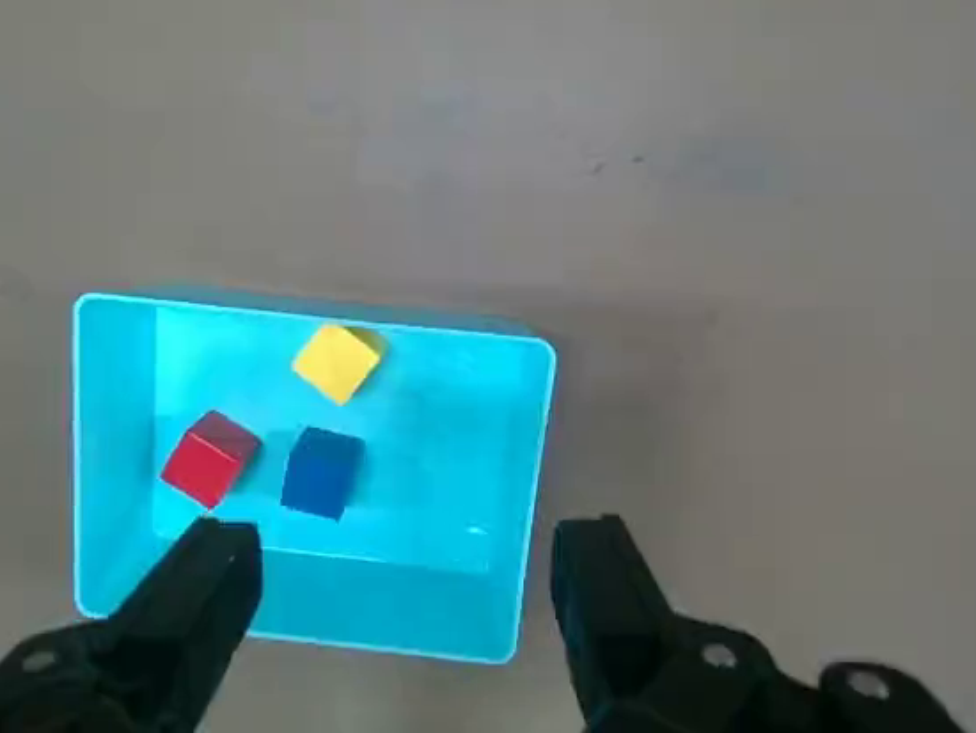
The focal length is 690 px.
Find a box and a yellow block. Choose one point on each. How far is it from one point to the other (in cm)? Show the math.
Box: pixel (467, 414), depth ≈ 55.5 cm
Yellow block: pixel (338, 362), depth ≈ 49.8 cm
Gap across the image ≈ 10.5 cm
Depth gap = 55.5 - 49.8 = 5.7 cm
Total distance = √(gap across the image² + depth gap²) = √(10.5² + 5.7²) = 11.9 cm
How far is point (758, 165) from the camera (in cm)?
51.4
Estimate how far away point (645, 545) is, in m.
0.57
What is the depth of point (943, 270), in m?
0.53
